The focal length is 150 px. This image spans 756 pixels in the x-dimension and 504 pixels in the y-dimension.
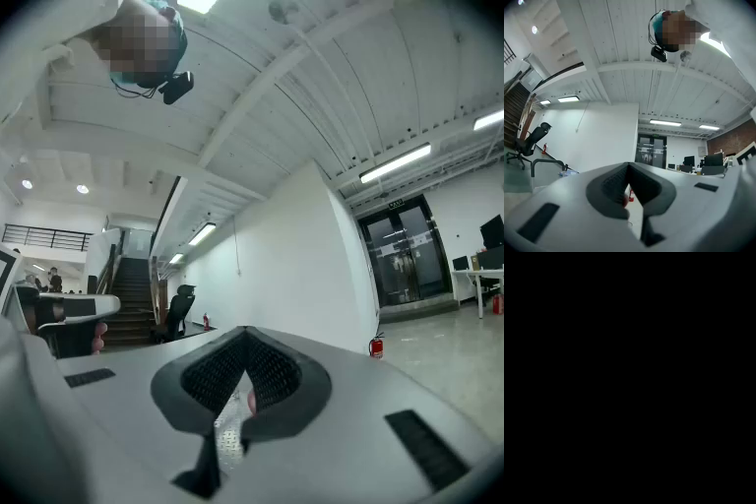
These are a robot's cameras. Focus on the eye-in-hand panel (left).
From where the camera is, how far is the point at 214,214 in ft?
10.139

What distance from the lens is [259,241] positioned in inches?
99.47

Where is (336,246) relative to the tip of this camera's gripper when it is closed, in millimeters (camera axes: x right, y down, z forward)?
(993, -120, 1483)

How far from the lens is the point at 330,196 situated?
1.763 meters

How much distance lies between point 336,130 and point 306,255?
164.9cm

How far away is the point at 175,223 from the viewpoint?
2.731 m

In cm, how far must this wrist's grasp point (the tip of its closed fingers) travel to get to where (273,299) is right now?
217.9

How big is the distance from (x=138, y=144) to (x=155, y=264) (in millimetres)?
3448

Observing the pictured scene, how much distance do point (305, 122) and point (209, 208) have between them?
7.109ft

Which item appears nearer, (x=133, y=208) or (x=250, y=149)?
(x=250, y=149)

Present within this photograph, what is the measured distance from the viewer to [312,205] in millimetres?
1866

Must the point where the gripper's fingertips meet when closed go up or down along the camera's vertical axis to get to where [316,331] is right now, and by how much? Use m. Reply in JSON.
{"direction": "down", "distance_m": 0.914}

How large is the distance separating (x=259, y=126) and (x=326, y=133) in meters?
0.857

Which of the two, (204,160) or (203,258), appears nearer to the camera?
(204,160)

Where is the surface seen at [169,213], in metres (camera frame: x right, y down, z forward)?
(-1.492, -0.694, 2.465)

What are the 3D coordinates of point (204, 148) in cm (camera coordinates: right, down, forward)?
(-55.8, -122.5, 150.6)

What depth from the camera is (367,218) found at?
336.8 cm

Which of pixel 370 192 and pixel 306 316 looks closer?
pixel 306 316

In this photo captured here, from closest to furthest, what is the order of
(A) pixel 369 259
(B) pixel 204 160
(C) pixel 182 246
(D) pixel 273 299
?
(B) pixel 204 160 < (D) pixel 273 299 < (A) pixel 369 259 < (C) pixel 182 246

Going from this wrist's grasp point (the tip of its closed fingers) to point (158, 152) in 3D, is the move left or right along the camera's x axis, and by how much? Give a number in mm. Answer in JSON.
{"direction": "left", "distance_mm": 1010}

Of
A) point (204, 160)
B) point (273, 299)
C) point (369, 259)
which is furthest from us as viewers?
point (369, 259)

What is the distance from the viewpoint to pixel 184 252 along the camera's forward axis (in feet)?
15.422

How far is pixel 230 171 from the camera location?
2010 millimetres

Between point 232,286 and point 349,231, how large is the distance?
2.311 metres

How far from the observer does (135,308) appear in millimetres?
2756

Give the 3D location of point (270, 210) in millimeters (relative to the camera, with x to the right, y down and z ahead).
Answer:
(303, -697, 2418)

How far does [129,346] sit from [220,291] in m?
2.134
